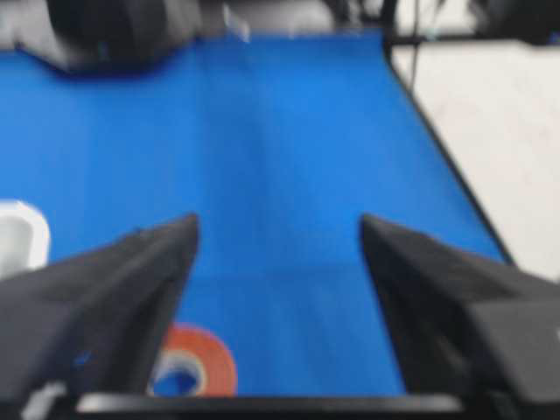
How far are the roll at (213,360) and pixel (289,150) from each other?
234 mm
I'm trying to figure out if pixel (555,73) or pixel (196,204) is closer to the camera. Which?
pixel (196,204)
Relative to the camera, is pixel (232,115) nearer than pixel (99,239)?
no
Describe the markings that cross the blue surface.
Faint, lighter lines
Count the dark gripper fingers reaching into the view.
There are two dark gripper fingers.
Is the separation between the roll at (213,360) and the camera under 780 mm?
yes
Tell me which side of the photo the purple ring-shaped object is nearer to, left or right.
The ring-shaped object is orange, not purple, and it is nearer to the left side.
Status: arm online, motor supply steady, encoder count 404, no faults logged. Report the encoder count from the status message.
The encoder count is 404.
